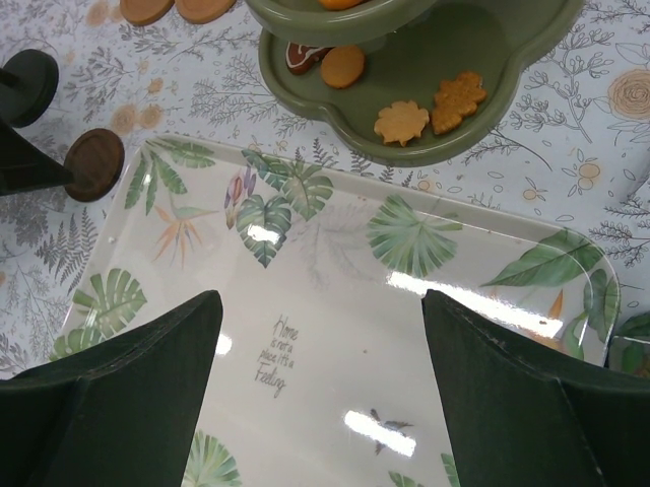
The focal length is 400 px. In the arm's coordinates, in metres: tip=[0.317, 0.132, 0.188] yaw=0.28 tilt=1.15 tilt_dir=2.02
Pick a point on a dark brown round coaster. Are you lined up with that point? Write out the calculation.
Dark brown round coaster: pixel (95, 157)
Going straight down, the gripper lands at: (400, 324)
Offset right in the picture ≈ -0.343 m
Offset up in the picture ≈ 0.194 m
Picture right, in the arm's axes = (cos(yaw), sin(yaw)) = (cos(0.28), sin(0.28)) = (0.961, 0.276)
Picture up, in the arm's axes = (-sin(yaw), cos(yaw)) = (-0.276, 0.961)
Move = offset right × picture right + offset up × picture up = -0.343 × (0.961, 0.276) + 0.194 × (-0.276, 0.961) = (-0.383, 0.092) m
New position = tip + move = (0.317, 0.132) + (-0.383, 0.092) = (-0.066, 0.224) m
Length of the move = √((-0.383)² + 0.092²) = 0.394 m
Lined up (within 0.02 m)? 0.394 ≥ 0.02, so no
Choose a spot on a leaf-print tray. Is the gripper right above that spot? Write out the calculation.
Leaf-print tray: pixel (321, 259)
Going straight down, the gripper lands at: (400, 324)
Offset right in the picture ≈ -0.064 m
Offset up in the picture ≈ 0.056 m
Picture right, in the arm's axes = (cos(yaw), sin(yaw)) = (cos(0.28), sin(0.28)) = (0.961, 0.276)
Picture up, in the arm's axes = (-sin(yaw), cos(yaw)) = (-0.276, 0.961)
Move = offset right × picture right + offset up × picture up = -0.064 × (0.961, 0.276) + 0.056 × (-0.276, 0.961) = (-0.077, 0.036) m
New position = tip + move = (0.317, 0.132) + (-0.077, 0.036) = (0.240, 0.168) m
Length of the move = √((-0.077)² + 0.036²) = 0.085 m
Lined up (within 0.02 m)? 0.085 ≥ 0.02, so no
